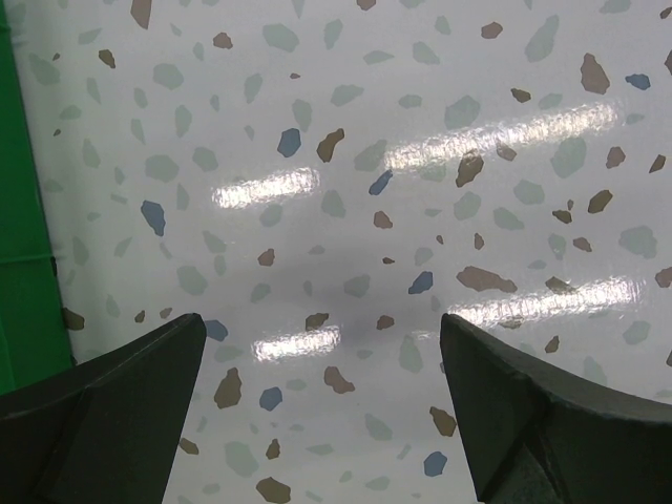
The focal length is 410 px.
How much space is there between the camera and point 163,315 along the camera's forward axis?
0.782ft

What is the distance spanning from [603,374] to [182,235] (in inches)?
9.52

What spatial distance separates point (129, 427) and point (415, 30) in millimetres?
211

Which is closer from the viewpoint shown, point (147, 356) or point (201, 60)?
point (147, 356)

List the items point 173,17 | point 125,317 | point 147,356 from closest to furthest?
point 147,356, point 173,17, point 125,317

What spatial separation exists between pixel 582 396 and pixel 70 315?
269 millimetres

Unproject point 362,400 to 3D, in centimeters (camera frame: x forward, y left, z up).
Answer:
(23.0, -1.1, -8.2)

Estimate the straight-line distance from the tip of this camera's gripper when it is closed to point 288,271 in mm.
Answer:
84

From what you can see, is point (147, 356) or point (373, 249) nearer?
point (147, 356)

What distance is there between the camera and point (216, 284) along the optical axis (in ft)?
0.764

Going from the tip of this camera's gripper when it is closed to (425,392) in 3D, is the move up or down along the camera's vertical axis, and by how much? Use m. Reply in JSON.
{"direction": "down", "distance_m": 0.051}

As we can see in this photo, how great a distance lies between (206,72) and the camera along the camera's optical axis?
0.222 m

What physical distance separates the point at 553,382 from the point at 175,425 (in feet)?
0.342

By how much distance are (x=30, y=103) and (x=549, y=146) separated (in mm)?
289

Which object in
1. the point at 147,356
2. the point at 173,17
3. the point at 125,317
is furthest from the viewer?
the point at 125,317

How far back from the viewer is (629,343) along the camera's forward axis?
211 mm

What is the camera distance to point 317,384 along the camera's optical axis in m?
0.232

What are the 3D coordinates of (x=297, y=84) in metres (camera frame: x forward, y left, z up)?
(0.217, 0.024, 0.091)

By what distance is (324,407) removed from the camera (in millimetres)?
233

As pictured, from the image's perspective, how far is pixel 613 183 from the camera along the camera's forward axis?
0.205 metres

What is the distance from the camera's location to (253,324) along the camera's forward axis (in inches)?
9.17

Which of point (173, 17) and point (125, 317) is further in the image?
point (125, 317)

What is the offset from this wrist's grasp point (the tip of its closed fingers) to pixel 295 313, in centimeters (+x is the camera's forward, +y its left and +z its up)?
(8.1, 1.8, -0.8)

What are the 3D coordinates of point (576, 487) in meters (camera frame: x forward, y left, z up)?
(0.066, -0.038, -0.038)

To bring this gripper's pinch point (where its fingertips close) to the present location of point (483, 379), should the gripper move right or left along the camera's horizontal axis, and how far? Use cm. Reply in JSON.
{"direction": "right", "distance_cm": 4.5}

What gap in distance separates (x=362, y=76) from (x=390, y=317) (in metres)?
0.129

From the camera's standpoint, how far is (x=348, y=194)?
220 mm
